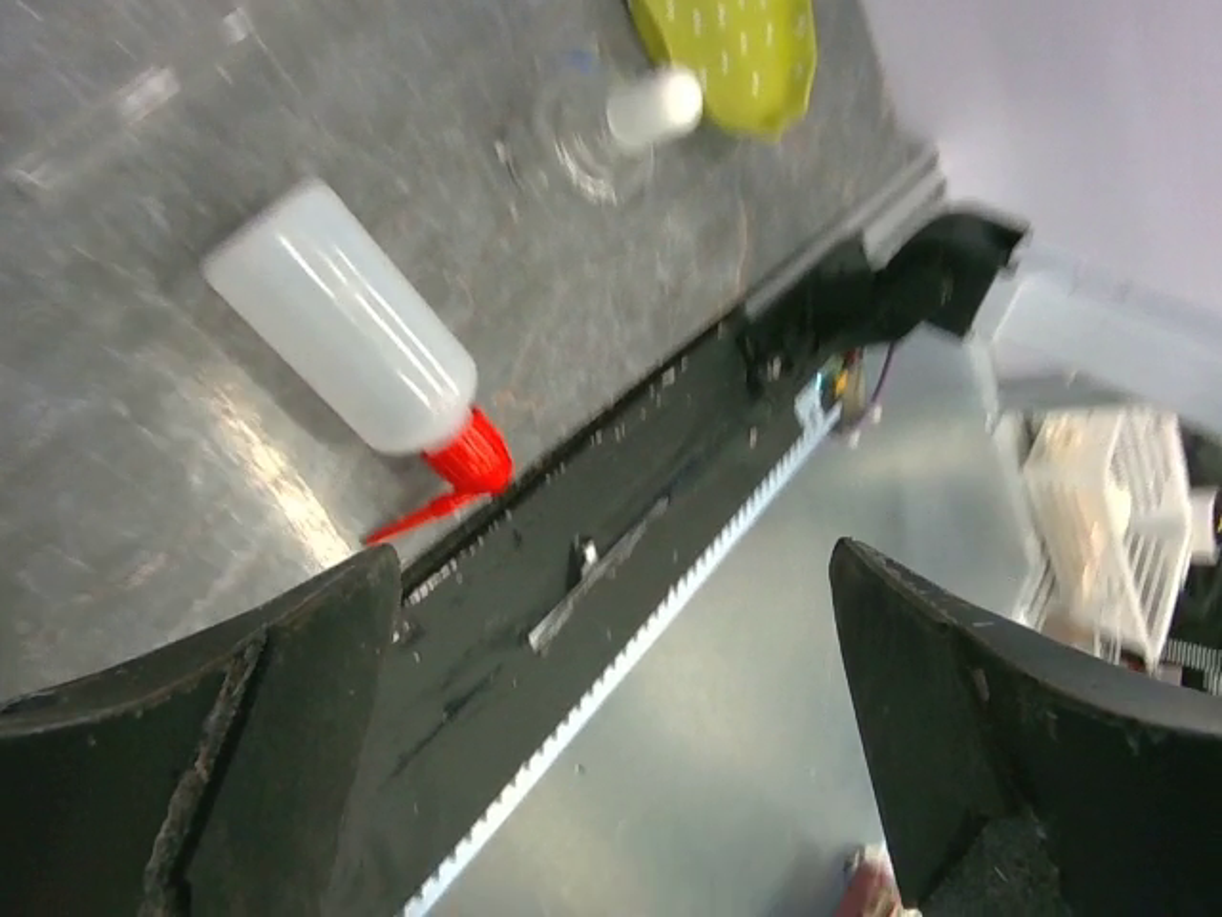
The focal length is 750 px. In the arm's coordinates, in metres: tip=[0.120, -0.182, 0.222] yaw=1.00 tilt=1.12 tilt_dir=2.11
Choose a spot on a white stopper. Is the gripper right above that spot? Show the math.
White stopper: at (655, 109)
Where the gripper would land: (265, 528)
Gap right in the image: about 0.135 m
Gap up in the image: about 0.189 m
Image right, in the arm's axes = (cos(yaw), sin(yaw)) = (cos(1.00), sin(1.00)) = (0.540, 0.841)
Image up, in the arm's axes = (-sin(yaw), cos(yaw)) = (-0.841, 0.540)
Move = gap right * image right + gap up * image up = 0.135 * (0.540, 0.841) + 0.189 * (-0.841, 0.540) = (-0.086, 0.216) m
Target = tip + move = (0.120, -0.182) + (-0.086, 0.216) = (0.034, 0.034) m
Length of the move = sqrt((-0.086)^2 + 0.216^2) = 0.232 m
Lined up (within 0.02 m)? 0.232 >= 0.02, so no
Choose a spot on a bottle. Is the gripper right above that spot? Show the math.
Bottle: at (302, 272)
Where the gripper would land: (265, 528)
Gap right in the image: about -0.004 m
Gap up in the image: about 0.096 m
Image right, in the arm's axes = (cos(yaw), sin(yaw)) = (cos(1.00), sin(1.00)) = (0.540, 0.841)
Image up, in the arm's axes = (-sin(yaw), cos(yaw)) = (-0.841, 0.540)
Move = gap right * image right + gap up * image up = -0.004 * (0.540, 0.841) + 0.096 * (-0.841, 0.540) = (-0.083, 0.048) m
Target = tip + move = (0.120, -0.182) + (-0.083, 0.048) = (0.037, -0.134) m
Length of the move = sqrt((-0.083)^2 + 0.048^2) = 0.096 m
Lined up (within 0.02 m)? 0.096 >= 0.02, so no
